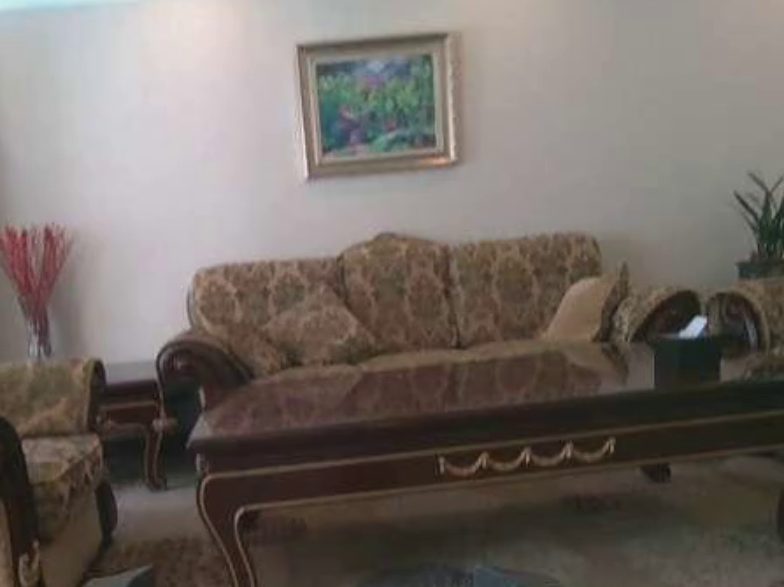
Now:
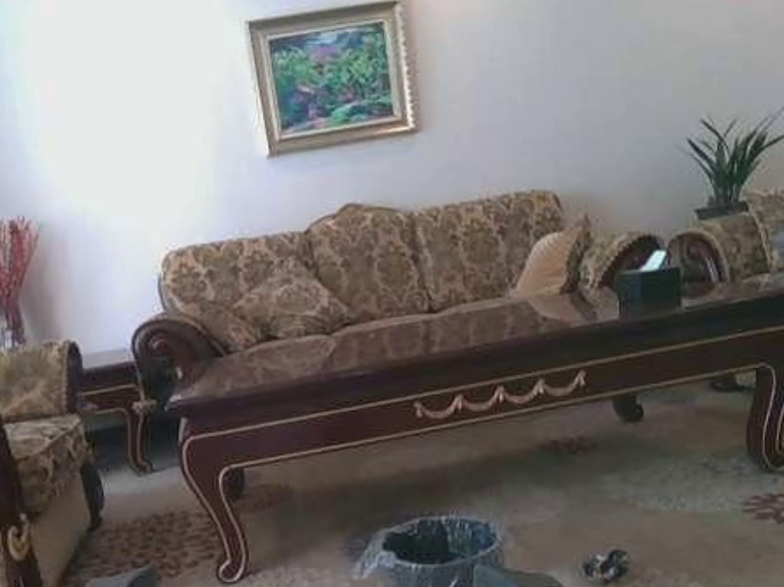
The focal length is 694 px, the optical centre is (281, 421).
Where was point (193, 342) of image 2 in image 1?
[218, 366]
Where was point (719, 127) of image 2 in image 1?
[768, 181]
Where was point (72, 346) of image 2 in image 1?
[97, 363]
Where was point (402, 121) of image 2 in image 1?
[444, 154]
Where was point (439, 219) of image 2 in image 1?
[474, 256]
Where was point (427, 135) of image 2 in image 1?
[468, 169]
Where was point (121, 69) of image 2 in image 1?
[167, 83]
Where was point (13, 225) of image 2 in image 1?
[47, 231]
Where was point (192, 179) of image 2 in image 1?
[228, 197]
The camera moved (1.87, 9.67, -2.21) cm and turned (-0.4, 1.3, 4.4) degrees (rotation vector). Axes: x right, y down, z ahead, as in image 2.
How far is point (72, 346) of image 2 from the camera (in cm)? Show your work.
Match in image 1: (97, 363)
Lens distortion: small
Without the rotation = (97, 363) rotated by (0.4, -1.3, -4.4) degrees = (76, 373)
Disparity in y = 373 - 346 = 27 px
Pixels from centre = 373 - 421 = -48 px
Depth = (focal length · move down - pixels from centre · move ahead) / disparity = (694 · 9.67 - (-48) · (-2.21)) / 27 = (6710.98 - 106.08) / 27 = 6604.9 / 27 = 244.6 cm
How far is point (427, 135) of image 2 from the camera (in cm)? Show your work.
Match in image 1: (468, 169)
Lens distortion: small
Without the rotation = (468, 169) rotated by (0.4, -1.3, -4.4) degrees = (432, 152)
Disparity in y = 152 - 135 = 17 px
Pixels from centre = 152 - 421 = -269 px
Depth = (focal length · move down - pixels from centre · move ahead) / disparity = (694 · 9.67 - (-269) · (-2.21)) / 17 = (6710.98 - 594.49) / 17 = 6116.49 / 17 = 359.8 cm
